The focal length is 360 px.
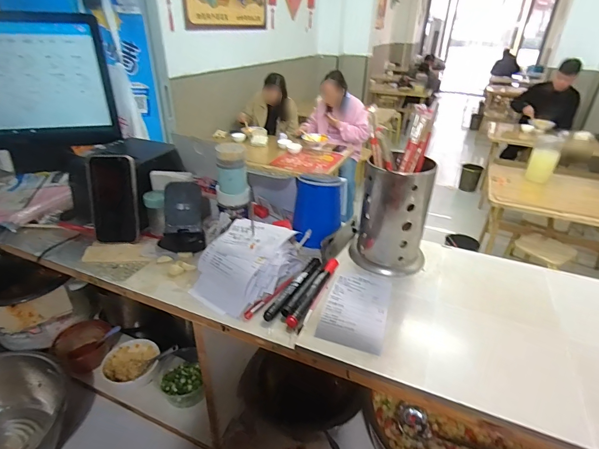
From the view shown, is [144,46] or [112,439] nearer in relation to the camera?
[112,439]

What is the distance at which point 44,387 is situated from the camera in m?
0.72

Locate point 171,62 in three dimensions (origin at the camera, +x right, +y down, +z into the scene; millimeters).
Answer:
(-926, -1175, 2594)

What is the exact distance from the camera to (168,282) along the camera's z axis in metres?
0.53

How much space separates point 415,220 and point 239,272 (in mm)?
264

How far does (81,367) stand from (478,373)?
755 millimetres

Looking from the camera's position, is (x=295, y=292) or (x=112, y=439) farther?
(x=112, y=439)

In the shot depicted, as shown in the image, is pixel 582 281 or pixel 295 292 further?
pixel 582 281

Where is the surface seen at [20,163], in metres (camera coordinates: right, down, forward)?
(-0.627, -0.138, 0.806)

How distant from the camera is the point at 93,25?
646 mm

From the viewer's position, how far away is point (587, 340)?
43.3cm

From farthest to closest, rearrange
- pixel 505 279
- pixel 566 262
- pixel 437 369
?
pixel 566 262 > pixel 505 279 > pixel 437 369

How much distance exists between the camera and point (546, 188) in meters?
2.43

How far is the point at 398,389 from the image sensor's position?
15.44 inches

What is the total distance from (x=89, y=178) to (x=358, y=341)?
0.51 m

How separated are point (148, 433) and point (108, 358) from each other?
17.3 centimetres

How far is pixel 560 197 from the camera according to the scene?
7.635 ft

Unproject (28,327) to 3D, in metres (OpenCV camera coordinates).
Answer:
(-0.536, 0.205, 0.709)

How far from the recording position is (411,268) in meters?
0.56

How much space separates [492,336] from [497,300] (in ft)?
0.24

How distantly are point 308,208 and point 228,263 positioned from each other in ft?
0.56

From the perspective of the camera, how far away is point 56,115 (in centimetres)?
71.1

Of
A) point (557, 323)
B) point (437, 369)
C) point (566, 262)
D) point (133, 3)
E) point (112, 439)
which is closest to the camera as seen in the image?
point (437, 369)
